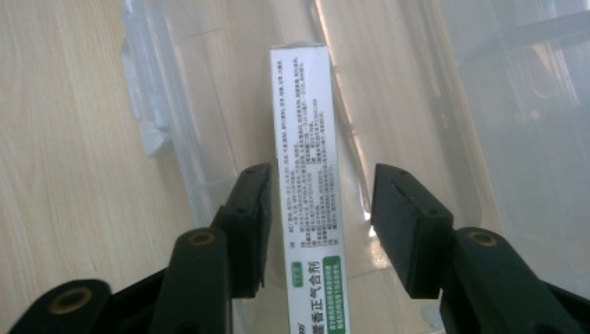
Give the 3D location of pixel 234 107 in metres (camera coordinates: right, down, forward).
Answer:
(-0.046, -0.046, 0.234)

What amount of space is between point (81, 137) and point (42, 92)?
4.5cm

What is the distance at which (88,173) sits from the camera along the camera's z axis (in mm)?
229

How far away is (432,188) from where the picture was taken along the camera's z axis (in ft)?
0.787

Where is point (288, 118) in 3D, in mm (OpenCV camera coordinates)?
(-3, -22, 140)

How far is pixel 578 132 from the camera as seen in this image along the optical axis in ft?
0.804

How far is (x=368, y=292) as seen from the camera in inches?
9.32

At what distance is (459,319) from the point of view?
0.219ft

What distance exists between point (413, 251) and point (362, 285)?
0.178m

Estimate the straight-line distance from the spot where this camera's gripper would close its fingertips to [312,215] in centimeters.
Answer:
3.2

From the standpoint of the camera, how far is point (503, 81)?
243 mm

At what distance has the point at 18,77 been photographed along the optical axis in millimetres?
228

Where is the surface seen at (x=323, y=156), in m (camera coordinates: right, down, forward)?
(0.013, -0.005, 0.140)

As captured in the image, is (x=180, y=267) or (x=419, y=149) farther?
(x=419, y=149)

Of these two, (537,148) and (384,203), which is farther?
(537,148)

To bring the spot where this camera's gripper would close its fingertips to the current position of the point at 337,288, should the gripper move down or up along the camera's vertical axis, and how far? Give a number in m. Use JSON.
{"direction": "down", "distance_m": 0.050}

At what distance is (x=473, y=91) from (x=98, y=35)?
298mm

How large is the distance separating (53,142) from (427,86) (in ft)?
0.962

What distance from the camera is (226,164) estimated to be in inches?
9.17

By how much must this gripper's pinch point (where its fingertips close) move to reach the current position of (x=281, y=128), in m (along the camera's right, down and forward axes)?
(-0.015, -0.024, 0.027)

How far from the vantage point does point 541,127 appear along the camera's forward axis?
24.4cm

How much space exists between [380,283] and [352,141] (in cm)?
11.4

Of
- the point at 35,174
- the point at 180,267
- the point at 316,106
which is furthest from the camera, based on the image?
the point at 35,174

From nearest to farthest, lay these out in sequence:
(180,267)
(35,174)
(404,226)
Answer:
(180,267) → (404,226) → (35,174)

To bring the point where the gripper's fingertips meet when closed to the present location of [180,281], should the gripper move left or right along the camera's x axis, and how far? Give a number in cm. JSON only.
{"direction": "left", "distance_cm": 3.0}

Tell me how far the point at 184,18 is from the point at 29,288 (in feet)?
0.773
